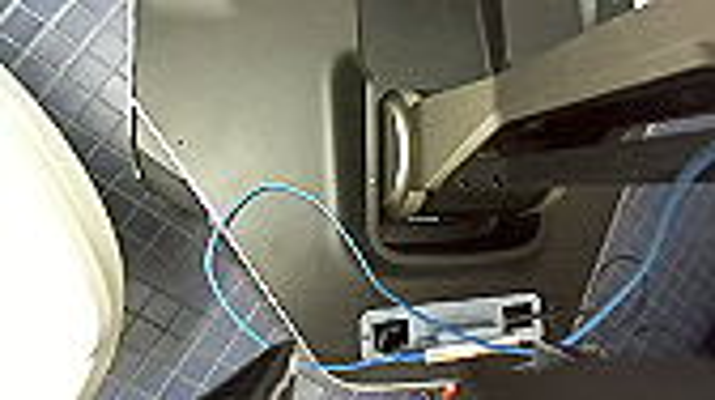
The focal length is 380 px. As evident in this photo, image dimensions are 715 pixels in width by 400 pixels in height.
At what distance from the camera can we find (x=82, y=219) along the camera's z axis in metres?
0.256

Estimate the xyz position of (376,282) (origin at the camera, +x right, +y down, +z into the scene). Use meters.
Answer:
(0.025, 0.073, 0.386)

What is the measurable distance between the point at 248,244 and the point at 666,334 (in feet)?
3.884

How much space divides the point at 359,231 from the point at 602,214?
0.334 m

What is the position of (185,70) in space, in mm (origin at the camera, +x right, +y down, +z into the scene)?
(-166, -139, 378)

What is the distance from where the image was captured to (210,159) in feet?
1.232

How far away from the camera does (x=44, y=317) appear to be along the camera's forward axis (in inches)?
9.58

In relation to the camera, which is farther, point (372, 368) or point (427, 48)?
point (427, 48)

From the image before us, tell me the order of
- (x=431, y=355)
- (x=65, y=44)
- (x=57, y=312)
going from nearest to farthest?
(x=57, y=312), (x=431, y=355), (x=65, y=44)

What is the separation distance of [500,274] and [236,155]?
325 millimetres

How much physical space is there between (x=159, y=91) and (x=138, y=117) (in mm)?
32

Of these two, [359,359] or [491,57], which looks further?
[491,57]

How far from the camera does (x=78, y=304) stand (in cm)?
23.8

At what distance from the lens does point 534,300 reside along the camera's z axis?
45.8 cm

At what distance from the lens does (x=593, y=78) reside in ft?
0.589

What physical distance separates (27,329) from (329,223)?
252mm

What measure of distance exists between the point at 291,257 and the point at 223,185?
9.9 centimetres

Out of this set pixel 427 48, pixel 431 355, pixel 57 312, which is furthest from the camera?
pixel 427 48

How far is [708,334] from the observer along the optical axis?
1.063 m

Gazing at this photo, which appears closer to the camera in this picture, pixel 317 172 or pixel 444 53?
pixel 317 172

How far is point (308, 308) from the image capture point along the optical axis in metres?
0.390

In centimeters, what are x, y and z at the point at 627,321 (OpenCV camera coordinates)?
(71.5, 28.8, 98.3)

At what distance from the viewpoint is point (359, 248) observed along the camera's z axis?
403 millimetres
